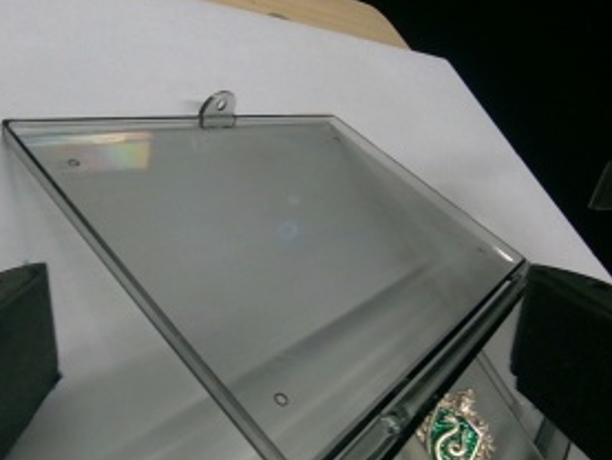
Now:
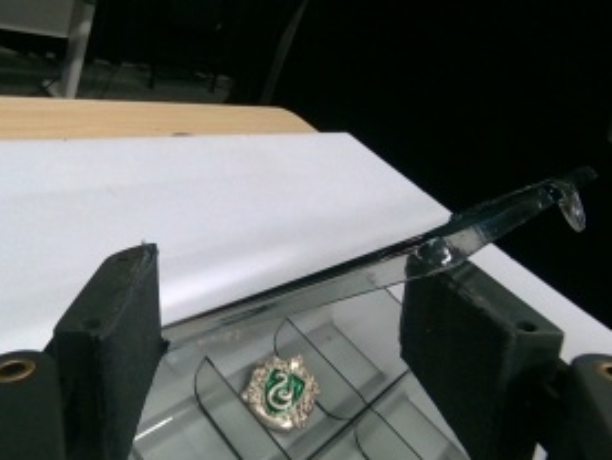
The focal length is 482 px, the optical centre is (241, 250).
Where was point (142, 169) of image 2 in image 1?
[254, 61]
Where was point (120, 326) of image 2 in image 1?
on the gripper
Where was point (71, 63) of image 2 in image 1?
out of view
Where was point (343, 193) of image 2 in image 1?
[453, 142]
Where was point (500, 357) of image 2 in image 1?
on the gripper
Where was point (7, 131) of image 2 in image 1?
out of view
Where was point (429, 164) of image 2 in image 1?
hidden
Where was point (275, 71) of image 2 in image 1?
out of view
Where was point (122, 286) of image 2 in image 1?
on the gripper
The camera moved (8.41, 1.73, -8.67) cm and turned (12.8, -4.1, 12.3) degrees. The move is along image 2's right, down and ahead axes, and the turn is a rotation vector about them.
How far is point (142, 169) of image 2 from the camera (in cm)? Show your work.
Same point in image 1: (254, 61)
Lens distortion: small
Without the rotation = (254, 61) rotated by (-12.8, 4.1, -12.3) degrees = (260, 174)
Shift in x = 260 - 142 = 118 px
Pixels from centre = 260 - 241 = 19 px
Depth = (focal length * move right - pixels from centre * move ahead) / shift = (482 * 8.41 - 19 * (-8.67)) / 118 = (4053.62 - (-164.73)) / 118 = 4218.35 / 118 = 35.7 cm
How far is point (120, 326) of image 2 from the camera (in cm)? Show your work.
Same point in image 1: it moves with the camera, so can't triangulate
Depth by eye ~ 7.5 cm
